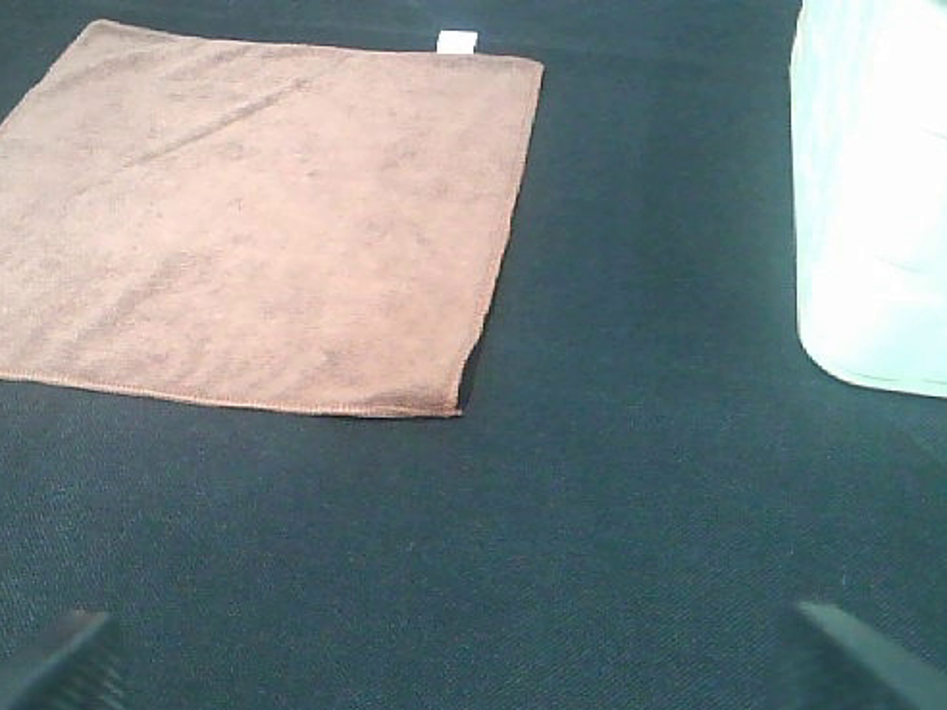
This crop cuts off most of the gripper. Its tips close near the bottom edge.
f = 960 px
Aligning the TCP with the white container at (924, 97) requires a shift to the right.
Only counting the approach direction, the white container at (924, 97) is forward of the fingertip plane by 10.2 inches.
